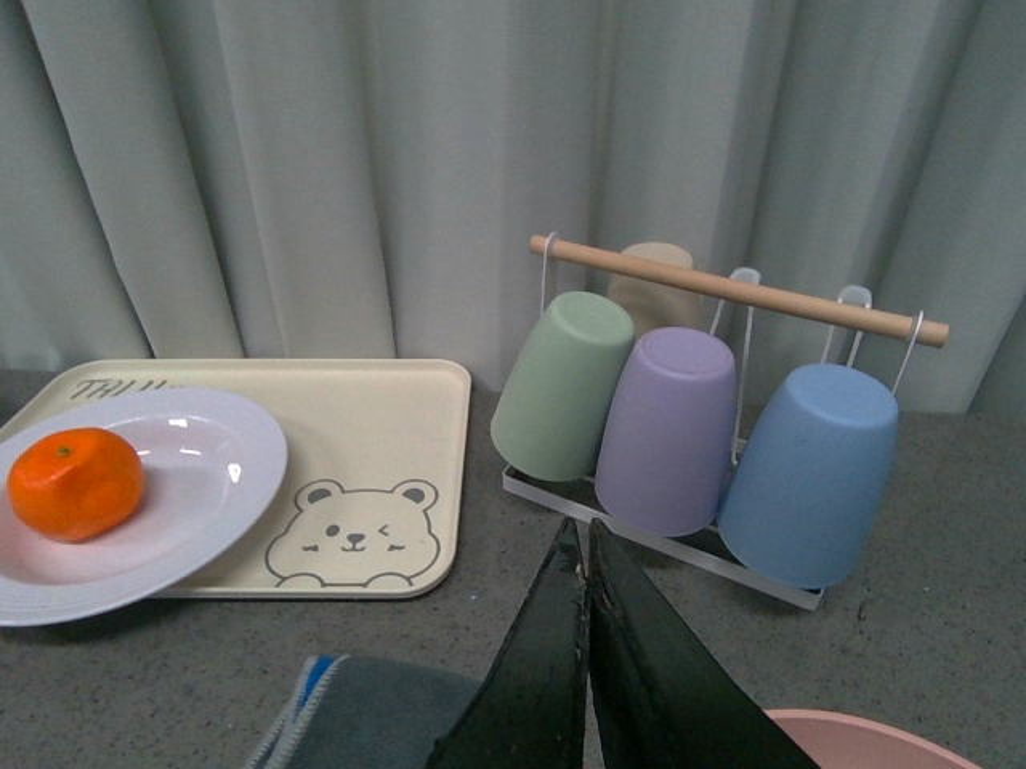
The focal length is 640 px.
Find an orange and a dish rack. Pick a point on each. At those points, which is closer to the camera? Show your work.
Orange: pixel (76, 481), depth ≈ 39.9 cm
Dish rack: pixel (853, 313), depth ≈ 35.1 cm
Depths: 35.1 < 39.9
Closer: dish rack
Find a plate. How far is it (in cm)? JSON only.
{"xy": [212, 449], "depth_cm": 50.0}
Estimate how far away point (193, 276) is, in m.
0.550
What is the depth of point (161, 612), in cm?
38.7
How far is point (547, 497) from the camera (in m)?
0.462
